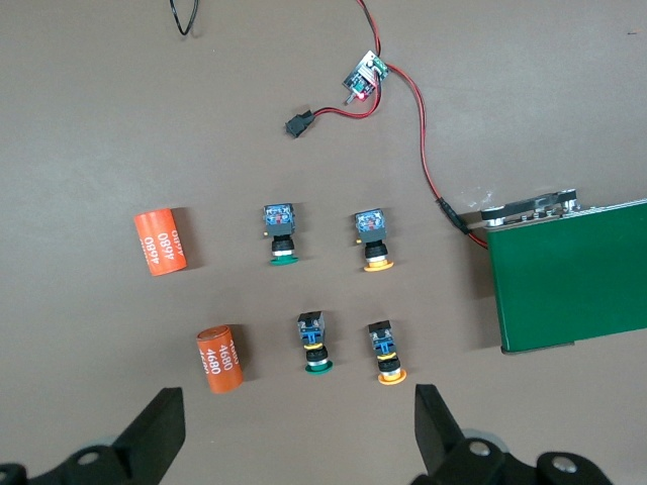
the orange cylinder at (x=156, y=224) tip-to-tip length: 8.0 centimeters
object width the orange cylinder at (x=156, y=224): 4.7 centimeters
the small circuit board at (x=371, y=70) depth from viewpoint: 48.0 centimeters
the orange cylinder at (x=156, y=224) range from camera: 49.4 centimeters
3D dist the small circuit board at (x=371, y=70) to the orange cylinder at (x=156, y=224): 33.1 centimeters
